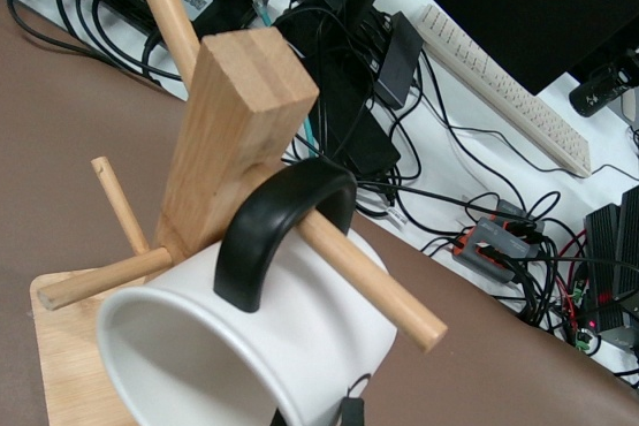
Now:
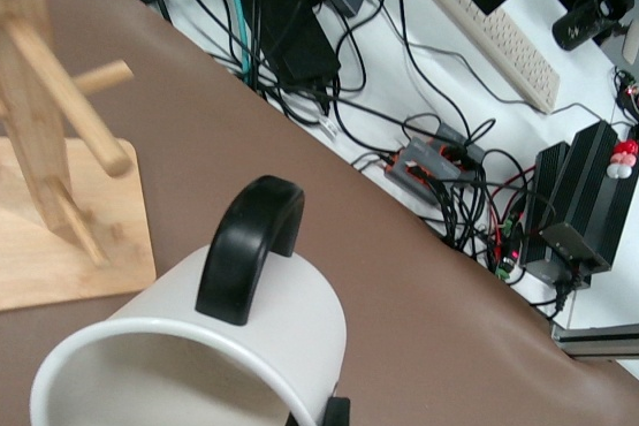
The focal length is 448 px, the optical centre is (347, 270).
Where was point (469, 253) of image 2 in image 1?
[545, 328]
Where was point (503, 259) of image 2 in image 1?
[581, 330]
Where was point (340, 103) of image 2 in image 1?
[401, 191]
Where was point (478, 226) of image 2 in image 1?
[549, 298]
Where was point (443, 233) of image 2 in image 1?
[518, 310]
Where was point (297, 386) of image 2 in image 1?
moved
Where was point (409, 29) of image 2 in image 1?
[449, 113]
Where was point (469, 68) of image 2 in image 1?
[507, 143]
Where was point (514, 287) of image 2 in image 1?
[593, 357]
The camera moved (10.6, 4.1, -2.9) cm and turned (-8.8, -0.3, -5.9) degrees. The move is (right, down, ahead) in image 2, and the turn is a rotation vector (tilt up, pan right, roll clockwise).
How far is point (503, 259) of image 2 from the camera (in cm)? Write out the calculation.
Same point in image 1: (581, 330)
Lens distortion: small
Corrected for the turn = (581, 330) rotated by (8.8, 0.3, 5.9) degrees = (577, 285)
Disparity in x = 577 − 503 = 74 px
Pixels from centre = 577 − 347 = 230 px
Depth = (focal length × move right − pixels from centre × move ahead) / disparity = (448 × 10.6 − 230 × (-2.9)) / 74 = (4748.8 − (-667)) / 74 = 5415.8 / 74 = 73.2 cm
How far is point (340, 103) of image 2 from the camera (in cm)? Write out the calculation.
Same point in image 1: (401, 191)
Lens distortion: small
Corrected for the turn = (401, 191) rotated by (8.8, 0.3, 5.9) degrees = (417, 124)
Disparity in x = 417 − 340 = 77 px
Pixels from centre = 417 − 347 = 70 px
Depth = (focal length × move right − pixels from centre × move ahead) / disparity = (448 × 10.6 − 70 × (-2.9)) / 77 = (4748.8 − (-203)) / 77 = 4951.8 / 77 = 64.3 cm
